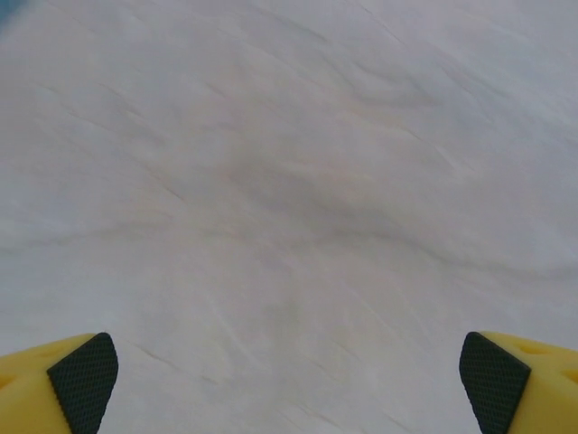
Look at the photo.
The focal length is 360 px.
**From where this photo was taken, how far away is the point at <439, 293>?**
0.231 m

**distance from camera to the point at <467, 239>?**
0.241 m

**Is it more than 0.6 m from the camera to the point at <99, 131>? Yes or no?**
no

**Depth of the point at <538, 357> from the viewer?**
0.072 m

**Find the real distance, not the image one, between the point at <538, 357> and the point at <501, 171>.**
0.221 m

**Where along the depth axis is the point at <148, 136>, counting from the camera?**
0.257 m

